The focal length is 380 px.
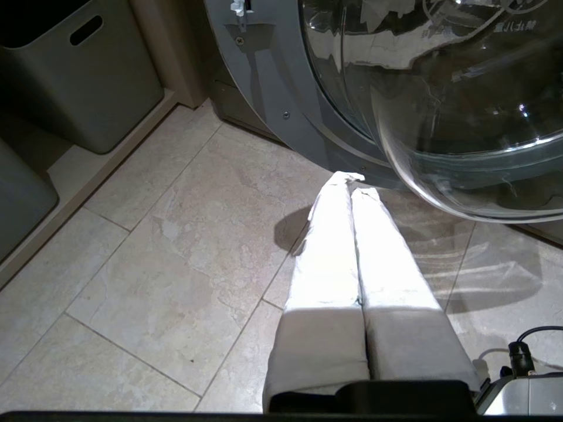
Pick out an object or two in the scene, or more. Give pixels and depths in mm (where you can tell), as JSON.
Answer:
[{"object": "open door", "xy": [496, 116]}, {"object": "tiled floor", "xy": [173, 263], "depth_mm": 869}]

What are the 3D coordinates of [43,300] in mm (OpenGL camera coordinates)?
(-503, -190, -850)

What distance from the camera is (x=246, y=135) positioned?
104.0 cm

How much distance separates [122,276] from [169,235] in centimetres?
13.2

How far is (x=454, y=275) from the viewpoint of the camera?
0.79m

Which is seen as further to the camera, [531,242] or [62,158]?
[62,158]

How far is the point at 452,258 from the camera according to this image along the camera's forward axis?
0.81 meters

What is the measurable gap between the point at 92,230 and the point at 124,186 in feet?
0.42

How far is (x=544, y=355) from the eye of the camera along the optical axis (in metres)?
0.69

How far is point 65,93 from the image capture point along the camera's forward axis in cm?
82.8

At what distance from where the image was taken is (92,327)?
811 mm

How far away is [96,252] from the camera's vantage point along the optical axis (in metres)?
0.90

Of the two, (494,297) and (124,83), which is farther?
(124,83)

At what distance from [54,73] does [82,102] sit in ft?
0.29

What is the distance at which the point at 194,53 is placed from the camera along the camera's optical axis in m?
0.96

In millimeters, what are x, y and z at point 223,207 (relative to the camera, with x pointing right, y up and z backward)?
(-138, 8, -932)

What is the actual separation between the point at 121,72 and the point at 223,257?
0.49m
